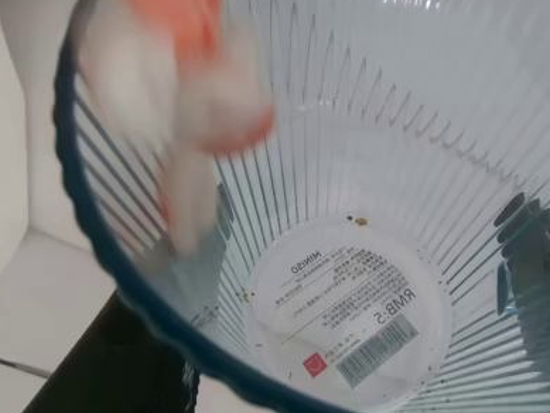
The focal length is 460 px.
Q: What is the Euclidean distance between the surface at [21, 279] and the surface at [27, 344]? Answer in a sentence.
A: They're about 7.6cm apart.
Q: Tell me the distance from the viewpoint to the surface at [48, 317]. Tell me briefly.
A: About 54.3cm.
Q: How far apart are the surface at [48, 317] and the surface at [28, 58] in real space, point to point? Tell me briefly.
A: About 31.8cm.
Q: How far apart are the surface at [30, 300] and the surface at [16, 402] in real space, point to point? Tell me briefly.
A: Close to 10.9cm.
